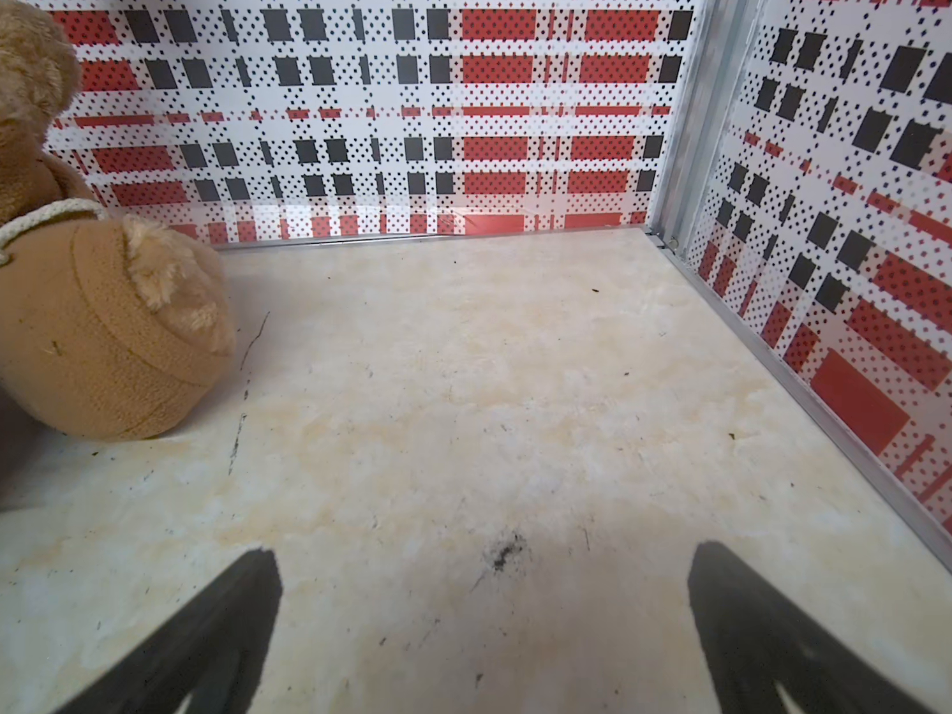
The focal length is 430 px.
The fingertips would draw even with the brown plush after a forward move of 12 cm.
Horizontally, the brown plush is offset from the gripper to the left.
